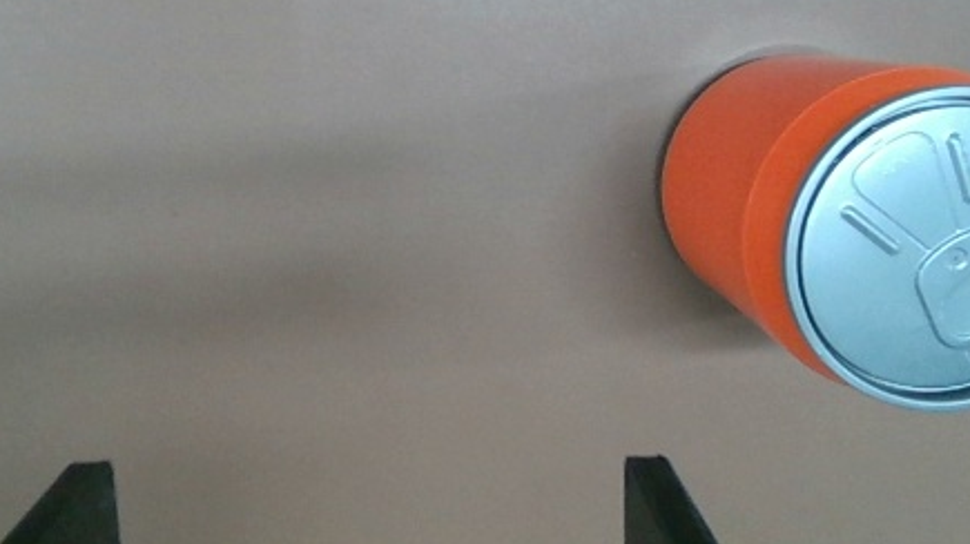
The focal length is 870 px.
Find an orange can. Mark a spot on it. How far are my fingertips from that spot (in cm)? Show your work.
Where the fingertips would meet: pixel (372, 471), depth: about 16.4 cm
Orange can: pixel (906, 219), depth: about 43.4 cm
Forward = object depth - fingertip depth = 43.4 - 16.4 = 27.0 cm
Right of the fingertips: about 25.3 cm
Down from the fingertips: about -2.8 cm
Total distance = sqrt(forward^2 + right^2 + down^2) = sqrt(27.0^2 + 25.3^2 + (-2.8)^2) = 37.1 cm
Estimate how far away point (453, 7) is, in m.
0.609
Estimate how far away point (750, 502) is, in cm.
67.2
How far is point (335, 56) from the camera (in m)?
0.615
